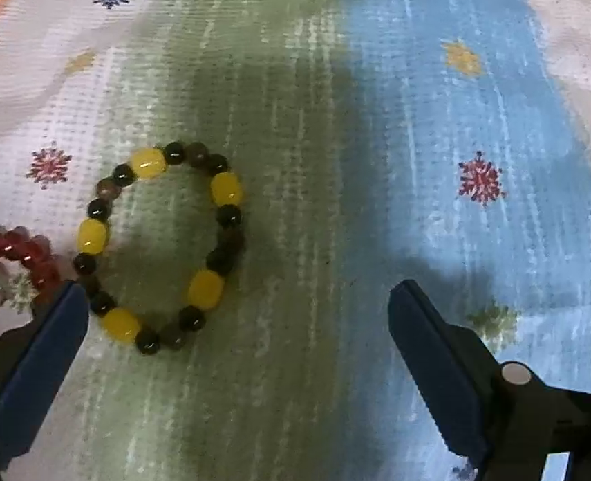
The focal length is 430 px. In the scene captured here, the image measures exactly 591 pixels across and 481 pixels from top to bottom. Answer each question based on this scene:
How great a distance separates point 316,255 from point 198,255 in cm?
4.5

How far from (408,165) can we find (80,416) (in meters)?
0.162

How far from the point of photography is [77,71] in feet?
0.604

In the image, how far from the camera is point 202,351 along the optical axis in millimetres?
147

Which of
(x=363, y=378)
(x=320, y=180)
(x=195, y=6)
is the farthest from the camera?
(x=195, y=6)

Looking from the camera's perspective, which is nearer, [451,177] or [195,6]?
[451,177]

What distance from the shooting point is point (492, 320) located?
0.478ft

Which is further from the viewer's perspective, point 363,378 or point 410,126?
point 410,126

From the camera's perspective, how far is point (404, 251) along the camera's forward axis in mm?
155

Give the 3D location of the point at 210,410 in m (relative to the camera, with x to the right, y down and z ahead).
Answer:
(-0.028, 0.061, 0.141)

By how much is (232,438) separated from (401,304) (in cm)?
7.5

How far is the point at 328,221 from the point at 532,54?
143 mm

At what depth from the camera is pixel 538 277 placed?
0.488 ft

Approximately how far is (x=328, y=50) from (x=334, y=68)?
0.011 metres

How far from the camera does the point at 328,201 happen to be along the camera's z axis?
163mm

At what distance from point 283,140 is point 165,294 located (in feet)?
0.254

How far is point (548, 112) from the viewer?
17.0 cm

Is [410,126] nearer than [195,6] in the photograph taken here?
Yes

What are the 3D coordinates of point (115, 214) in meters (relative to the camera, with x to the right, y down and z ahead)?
(-0.074, -0.010, 0.164)

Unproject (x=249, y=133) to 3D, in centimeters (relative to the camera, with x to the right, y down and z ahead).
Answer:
(-1.9, -4.4, 17.2)

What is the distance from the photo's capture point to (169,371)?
145 mm

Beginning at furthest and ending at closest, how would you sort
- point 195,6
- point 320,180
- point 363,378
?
point 195,6 > point 320,180 > point 363,378

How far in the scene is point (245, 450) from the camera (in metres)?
0.136
